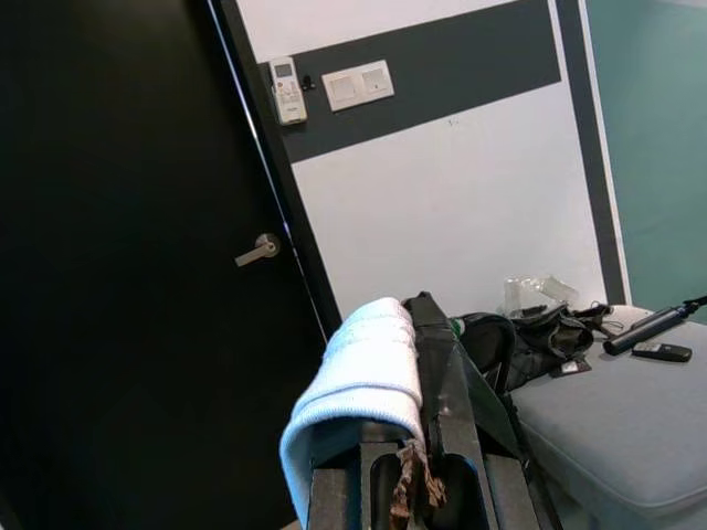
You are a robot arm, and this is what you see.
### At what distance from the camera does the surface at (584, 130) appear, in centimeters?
The surface at (584, 130) sits about 114.9cm away.

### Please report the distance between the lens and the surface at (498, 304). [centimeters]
Looks like 116.3cm.

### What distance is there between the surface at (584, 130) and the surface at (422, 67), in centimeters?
Straight line: 47.2cm.

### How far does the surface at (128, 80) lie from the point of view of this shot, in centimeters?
Estimated at 93.1cm.

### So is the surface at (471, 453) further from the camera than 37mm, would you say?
Yes.

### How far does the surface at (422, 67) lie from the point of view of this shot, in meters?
Approximately 1.022m.

